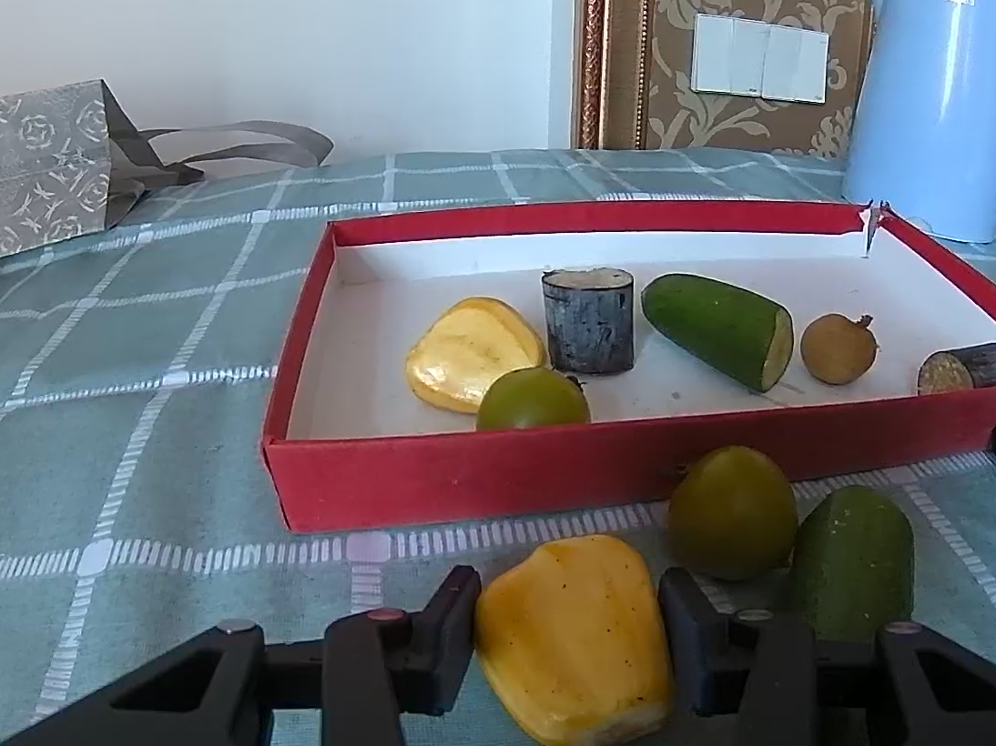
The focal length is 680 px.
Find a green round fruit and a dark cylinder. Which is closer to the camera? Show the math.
Green round fruit: at (533, 401), depth ≈ 19.6 cm
Dark cylinder: at (589, 319), depth ≈ 25.3 cm
Depths: 19.6 < 25.3
Closer to the camera: green round fruit
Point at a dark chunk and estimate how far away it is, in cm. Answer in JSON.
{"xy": [974, 369], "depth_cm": 22.3}
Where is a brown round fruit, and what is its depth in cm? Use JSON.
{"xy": [839, 348], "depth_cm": 26.2}
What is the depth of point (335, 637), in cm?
9.1
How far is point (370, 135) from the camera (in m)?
0.72
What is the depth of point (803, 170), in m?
0.61
